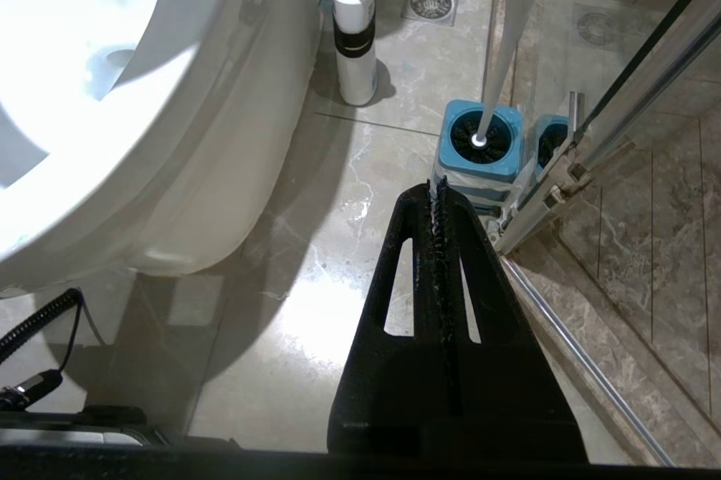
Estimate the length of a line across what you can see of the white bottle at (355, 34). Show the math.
Physical size ~ 5.5 cm
Edges: (334, 35), (375, 34)
Size in the image = sqrt((375 - 334)**2 + (35 - 34)**2) = 41 px
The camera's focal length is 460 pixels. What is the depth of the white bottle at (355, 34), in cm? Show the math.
Distance from the camera = focal length * physical size / size in the image = 460 * 5.5 / 41 = 61.7 cm
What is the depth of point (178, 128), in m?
0.358
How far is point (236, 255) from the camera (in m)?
0.676
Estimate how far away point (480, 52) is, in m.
0.844
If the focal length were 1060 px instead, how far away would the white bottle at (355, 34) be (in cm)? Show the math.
Distance from the camera = focal length * physical size / size in the image = 1060 * 5.5 / 41 = 142.2 cm
